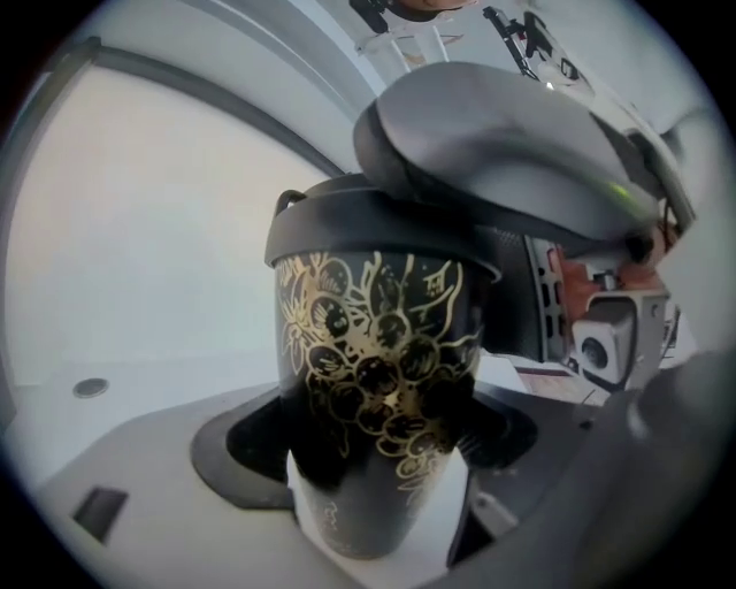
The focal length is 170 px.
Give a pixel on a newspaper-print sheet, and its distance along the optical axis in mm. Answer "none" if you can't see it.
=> none
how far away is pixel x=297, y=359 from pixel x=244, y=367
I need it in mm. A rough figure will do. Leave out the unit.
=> 357
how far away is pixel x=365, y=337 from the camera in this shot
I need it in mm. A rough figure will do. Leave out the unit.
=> 63
